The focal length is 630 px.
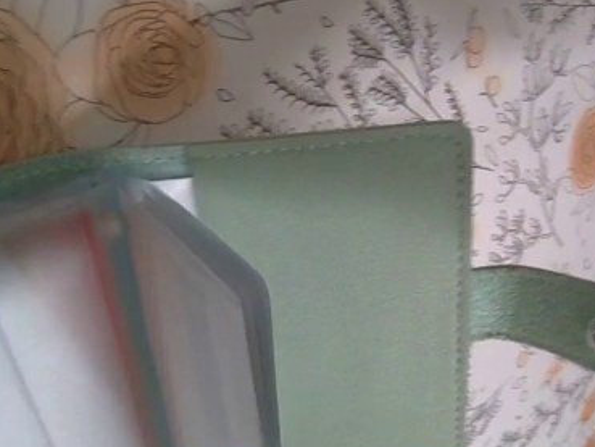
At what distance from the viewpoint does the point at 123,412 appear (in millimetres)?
146

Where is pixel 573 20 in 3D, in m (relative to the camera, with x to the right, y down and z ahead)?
(0.112, -0.082, 0.253)

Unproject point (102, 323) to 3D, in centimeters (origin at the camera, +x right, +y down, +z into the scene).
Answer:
(-4.3, 2.2, 14.0)

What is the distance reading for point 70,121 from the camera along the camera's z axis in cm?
13.4

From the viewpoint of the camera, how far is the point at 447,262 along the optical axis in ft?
0.452

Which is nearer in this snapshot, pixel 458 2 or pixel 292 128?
pixel 292 128

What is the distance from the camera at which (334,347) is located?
146 millimetres

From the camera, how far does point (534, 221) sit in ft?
0.876

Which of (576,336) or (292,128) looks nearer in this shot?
(576,336)

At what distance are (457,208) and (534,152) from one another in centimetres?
13.9

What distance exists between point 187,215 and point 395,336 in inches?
2.18

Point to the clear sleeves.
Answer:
(15, 352)

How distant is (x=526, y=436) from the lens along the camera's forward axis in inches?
12.15

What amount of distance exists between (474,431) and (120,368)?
186mm

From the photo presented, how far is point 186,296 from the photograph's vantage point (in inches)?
5.04

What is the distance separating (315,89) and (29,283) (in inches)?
3.50

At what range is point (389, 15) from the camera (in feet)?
0.611

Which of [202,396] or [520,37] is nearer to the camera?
[202,396]
